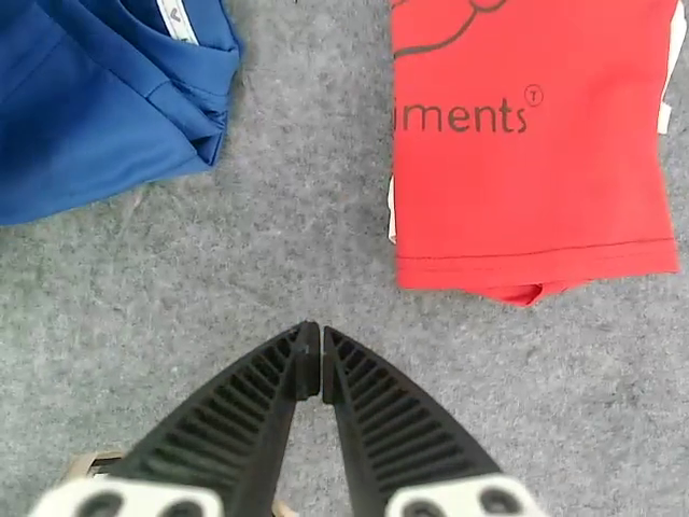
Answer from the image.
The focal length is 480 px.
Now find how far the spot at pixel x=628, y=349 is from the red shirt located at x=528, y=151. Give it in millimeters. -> 157 millimetres
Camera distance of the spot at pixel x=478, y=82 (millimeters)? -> 241 millimetres
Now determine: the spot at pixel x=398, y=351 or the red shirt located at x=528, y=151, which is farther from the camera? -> the spot at pixel x=398, y=351
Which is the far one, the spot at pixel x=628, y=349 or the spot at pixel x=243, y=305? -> the spot at pixel x=628, y=349
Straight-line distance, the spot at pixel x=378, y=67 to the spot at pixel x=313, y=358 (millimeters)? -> 189 millimetres
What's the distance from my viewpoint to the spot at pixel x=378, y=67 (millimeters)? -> 262 millimetres
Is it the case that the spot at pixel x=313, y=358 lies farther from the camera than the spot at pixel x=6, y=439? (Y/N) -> N
